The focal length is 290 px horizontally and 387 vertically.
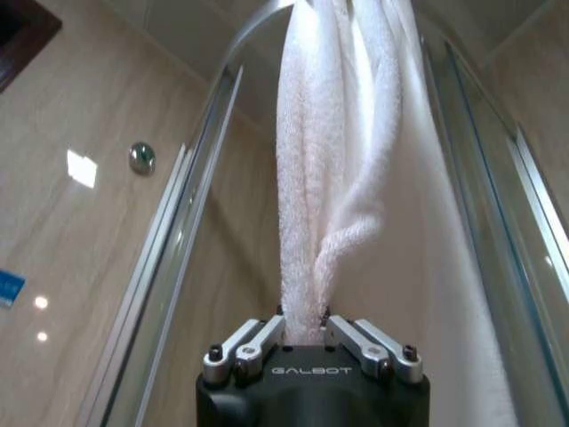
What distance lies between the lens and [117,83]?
1130 millimetres

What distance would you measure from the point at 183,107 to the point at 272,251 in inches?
24.40

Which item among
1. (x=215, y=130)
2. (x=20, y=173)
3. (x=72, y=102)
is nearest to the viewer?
(x=215, y=130)

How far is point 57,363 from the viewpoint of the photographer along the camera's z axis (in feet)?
2.441

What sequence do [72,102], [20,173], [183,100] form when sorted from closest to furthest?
[20,173], [72,102], [183,100]

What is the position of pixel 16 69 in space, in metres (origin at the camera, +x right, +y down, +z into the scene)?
(-0.871, -0.356, 0.935)

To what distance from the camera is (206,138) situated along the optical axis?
74.1 cm

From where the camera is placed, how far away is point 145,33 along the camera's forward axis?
1.274 meters

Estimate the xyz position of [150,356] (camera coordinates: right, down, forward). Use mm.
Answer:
(-218, 167, 463)

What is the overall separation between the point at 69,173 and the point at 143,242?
0.272 meters

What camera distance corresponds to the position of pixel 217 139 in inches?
28.17

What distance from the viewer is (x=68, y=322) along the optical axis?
0.784 meters

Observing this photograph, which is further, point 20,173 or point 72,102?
point 72,102

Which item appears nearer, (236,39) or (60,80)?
(236,39)

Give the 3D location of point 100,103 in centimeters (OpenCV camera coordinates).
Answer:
(-68.4, -31.4, 106.2)

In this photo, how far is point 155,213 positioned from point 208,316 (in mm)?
335

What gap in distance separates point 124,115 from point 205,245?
481 mm

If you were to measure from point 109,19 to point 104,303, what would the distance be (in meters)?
0.910

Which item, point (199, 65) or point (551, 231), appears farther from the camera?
point (199, 65)

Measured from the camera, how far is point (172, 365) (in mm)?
911

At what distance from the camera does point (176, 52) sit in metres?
1.311

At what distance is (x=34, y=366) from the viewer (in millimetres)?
716

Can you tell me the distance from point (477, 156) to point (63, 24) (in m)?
1.397
